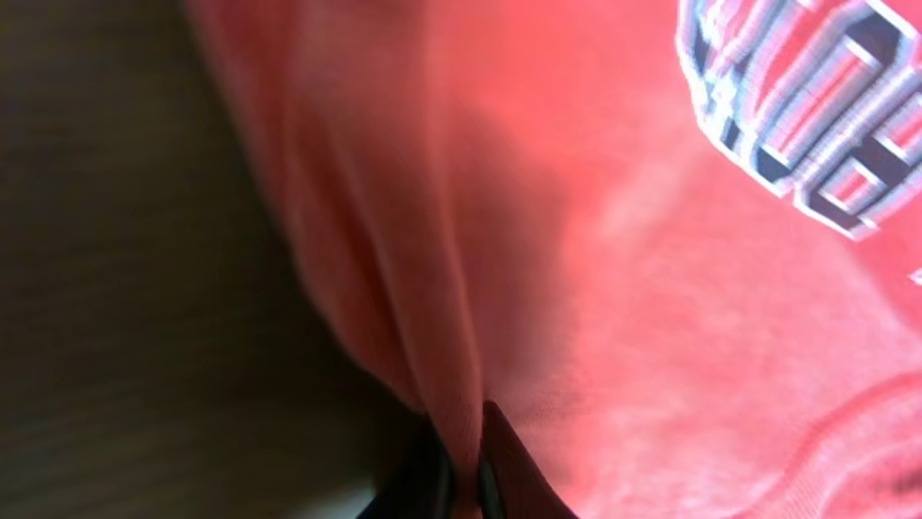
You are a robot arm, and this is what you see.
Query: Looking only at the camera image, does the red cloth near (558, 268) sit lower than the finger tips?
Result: nope
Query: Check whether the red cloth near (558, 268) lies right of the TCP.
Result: yep
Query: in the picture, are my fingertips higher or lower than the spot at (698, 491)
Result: higher
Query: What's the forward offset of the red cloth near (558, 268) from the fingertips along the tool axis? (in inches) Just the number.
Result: 1.0
